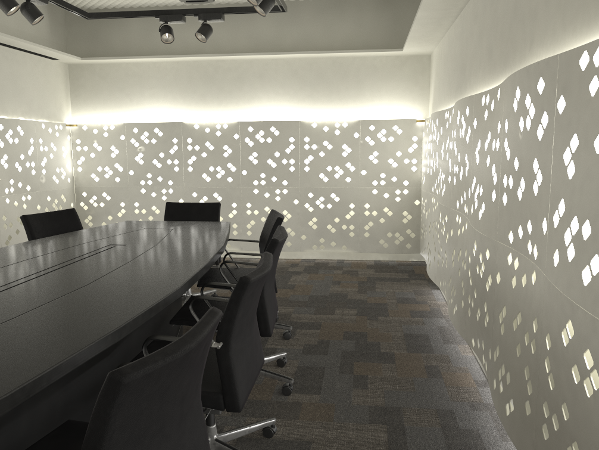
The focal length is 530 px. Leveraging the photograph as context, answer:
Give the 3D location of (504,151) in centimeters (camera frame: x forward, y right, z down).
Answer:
(209, 81, -29)

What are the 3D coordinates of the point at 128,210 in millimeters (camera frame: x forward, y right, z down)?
(5519, -1781, -149)

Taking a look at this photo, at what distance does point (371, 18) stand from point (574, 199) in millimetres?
4177

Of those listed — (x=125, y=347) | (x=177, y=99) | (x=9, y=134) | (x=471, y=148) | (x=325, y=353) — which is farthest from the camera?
(x=177, y=99)

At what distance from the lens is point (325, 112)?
527 centimetres

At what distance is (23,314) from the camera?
62.7 inches

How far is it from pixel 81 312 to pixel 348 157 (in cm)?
385

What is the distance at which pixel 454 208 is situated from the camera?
130 inches

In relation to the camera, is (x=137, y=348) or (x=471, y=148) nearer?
(x=137, y=348)

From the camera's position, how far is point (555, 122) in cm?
154

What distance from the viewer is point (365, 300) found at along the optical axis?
13.1 feet

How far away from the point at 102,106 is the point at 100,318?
4513mm

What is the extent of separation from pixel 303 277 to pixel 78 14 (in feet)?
8.87

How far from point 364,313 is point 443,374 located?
3.46 feet

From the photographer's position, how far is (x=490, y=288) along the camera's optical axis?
2282 mm

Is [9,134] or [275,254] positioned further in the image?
[9,134]

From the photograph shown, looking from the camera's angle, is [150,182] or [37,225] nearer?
[37,225]

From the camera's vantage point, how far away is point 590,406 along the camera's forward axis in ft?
4.15

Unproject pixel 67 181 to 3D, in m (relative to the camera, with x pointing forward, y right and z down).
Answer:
(5.40, -2.37, -0.44)

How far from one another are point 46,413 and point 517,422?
1553 millimetres

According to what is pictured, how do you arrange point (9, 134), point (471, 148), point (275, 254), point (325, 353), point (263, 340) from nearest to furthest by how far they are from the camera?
point (275, 254) < point (471, 148) < point (325, 353) < point (263, 340) < point (9, 134)

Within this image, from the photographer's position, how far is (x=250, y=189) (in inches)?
210

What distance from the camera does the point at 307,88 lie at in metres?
5.25
